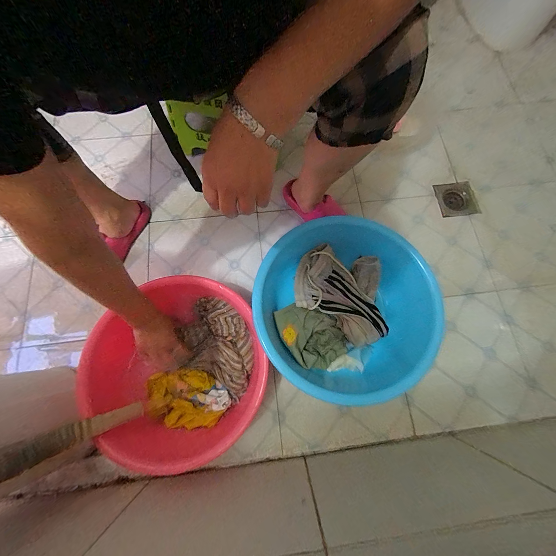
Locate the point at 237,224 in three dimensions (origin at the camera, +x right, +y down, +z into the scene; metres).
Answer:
(-0.113, -0.150, 0.673)

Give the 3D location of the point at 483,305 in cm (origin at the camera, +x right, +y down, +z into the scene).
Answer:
(53.0, 7.2, 62.3)

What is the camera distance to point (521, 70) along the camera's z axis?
839mm

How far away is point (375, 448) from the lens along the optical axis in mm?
522

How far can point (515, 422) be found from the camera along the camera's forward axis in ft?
1.76

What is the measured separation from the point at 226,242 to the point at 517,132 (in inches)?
36.52

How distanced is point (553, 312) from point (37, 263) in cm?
132.7

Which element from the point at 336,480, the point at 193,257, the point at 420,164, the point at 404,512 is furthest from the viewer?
the point at 420,164

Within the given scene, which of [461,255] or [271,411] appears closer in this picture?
[271,411]

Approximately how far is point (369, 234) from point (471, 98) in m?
0.69

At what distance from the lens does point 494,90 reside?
783 mm

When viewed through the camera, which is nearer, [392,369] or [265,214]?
[392,369]

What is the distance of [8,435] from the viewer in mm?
381

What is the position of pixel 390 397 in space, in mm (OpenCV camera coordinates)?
(233, 247, 500)

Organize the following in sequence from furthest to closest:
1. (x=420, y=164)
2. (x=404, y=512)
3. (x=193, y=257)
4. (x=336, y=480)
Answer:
(x=420, y=164) > (x=193, y=257) > (x=336, y=480) > (x=404, y=512)

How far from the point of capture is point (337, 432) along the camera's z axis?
0.54 metres

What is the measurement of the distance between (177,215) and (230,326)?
0.36 metres

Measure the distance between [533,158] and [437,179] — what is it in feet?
1.05

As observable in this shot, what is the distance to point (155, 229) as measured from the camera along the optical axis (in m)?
0.67

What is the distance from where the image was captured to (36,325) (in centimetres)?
58.3

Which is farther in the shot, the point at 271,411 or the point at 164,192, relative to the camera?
the point at 164,192

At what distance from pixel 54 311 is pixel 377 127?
0.79m

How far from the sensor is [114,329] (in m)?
0.51
